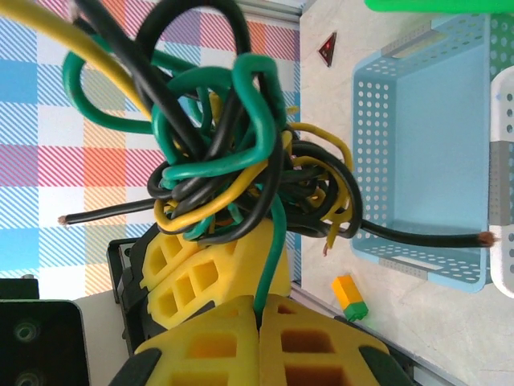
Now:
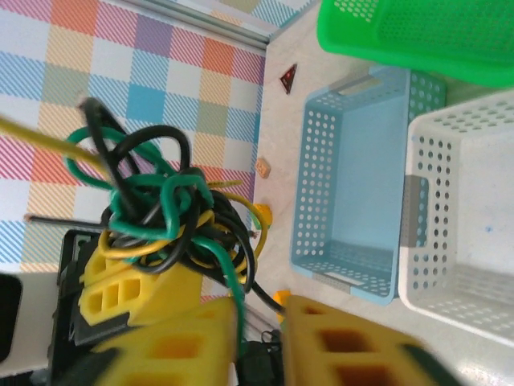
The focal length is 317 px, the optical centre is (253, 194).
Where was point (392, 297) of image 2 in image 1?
[483, 283]
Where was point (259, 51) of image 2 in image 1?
[291, 25]
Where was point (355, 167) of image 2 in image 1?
[416, 138]
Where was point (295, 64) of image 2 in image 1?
[335, 33]
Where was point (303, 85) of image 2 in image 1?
[345, 55]
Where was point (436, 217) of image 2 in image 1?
out of view
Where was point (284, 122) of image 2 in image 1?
[328, 98]
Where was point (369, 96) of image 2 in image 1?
[429, 55]
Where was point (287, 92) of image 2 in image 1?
[328, 65]
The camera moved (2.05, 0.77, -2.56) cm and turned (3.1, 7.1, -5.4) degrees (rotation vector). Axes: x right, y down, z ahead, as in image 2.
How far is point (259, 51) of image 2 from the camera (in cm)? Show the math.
Match in image 1: (291, 25)
Lens distortion: small
Corrected for the turn = (291, 25) rotated by (-3.1, -7.1, 5.4) degrees = (265, 50)
Shift in x = 265 - 259 = 6 px, too small to triangulate
Estimated depth: about 92.7 cm
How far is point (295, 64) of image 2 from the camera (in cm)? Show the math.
Match in image 1: (335, 33)
Lens distortion: small
Corrected for the turn = (335, 33) rotated by (-3.1, -7.1, 5.4) degrees = (306, 64)
Shift in x = 306 - 295 = 11 px
Pixels from centre = 306 - 253 = 53 px
Depth = (focal length * move right - pixels from centre * move ahead) / shift = (317 * 2.05 - 53 * (-2.56)) / 11 = (649.85 - (-135.68)) / 11 = 785.53 / 11 = 71.4 cm
